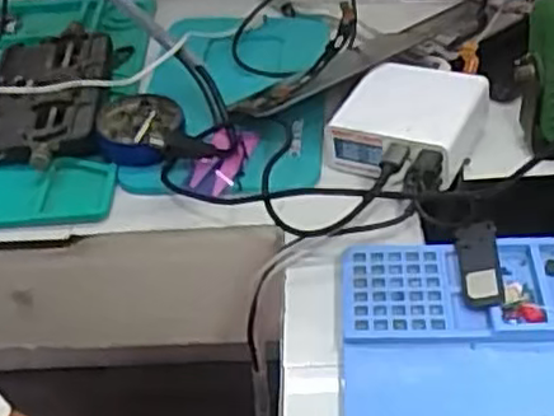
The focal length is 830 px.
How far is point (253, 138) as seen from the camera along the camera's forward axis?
57.2cm

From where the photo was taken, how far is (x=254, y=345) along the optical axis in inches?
21.95

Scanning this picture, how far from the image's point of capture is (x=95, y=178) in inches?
22.61

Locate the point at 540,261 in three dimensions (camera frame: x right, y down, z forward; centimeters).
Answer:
(15.2, 3.1, 47.0)

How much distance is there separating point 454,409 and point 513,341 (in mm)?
54

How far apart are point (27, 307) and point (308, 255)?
21.0 cm

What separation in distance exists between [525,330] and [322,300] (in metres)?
0.116

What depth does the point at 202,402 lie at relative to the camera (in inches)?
53.74

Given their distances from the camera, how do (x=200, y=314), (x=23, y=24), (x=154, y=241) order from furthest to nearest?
(x=23, y=24), (x=200, y=314), (x=154, y=241)

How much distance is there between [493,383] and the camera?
1.359ft

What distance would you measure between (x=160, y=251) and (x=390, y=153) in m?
0.160

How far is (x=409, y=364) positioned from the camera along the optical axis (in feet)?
1.402

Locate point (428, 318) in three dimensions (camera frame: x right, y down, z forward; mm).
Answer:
(82, 60, 445)

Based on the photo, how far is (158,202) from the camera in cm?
55.0

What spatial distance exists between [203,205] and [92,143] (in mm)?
101

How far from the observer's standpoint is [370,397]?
41.5cm

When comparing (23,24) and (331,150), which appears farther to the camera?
(23,24)

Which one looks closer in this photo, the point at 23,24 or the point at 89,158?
the point at 89,158

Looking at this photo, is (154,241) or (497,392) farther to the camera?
(154,241)

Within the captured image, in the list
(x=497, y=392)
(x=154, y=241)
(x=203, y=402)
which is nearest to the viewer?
(x=497, y=392)

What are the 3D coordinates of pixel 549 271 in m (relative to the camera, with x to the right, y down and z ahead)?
(0.156, 0.036, 0.467)

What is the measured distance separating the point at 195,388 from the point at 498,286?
3.197ft

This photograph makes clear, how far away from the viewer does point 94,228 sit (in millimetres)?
532
